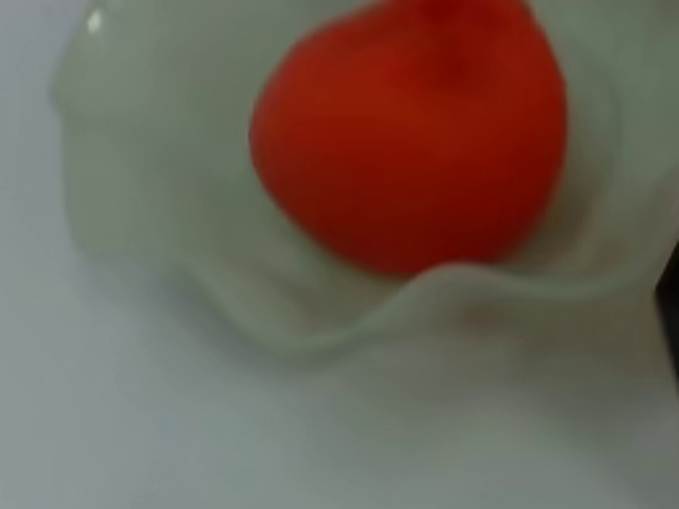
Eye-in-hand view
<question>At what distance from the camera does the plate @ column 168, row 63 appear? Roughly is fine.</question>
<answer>Roughly 47 cm</answer>
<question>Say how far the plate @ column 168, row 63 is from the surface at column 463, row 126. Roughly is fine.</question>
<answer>Roughly 12 cm</answer>
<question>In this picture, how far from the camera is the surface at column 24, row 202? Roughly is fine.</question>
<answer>Roughly 51 cm</answer>
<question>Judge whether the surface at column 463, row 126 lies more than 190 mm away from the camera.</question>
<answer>Yes</answer>
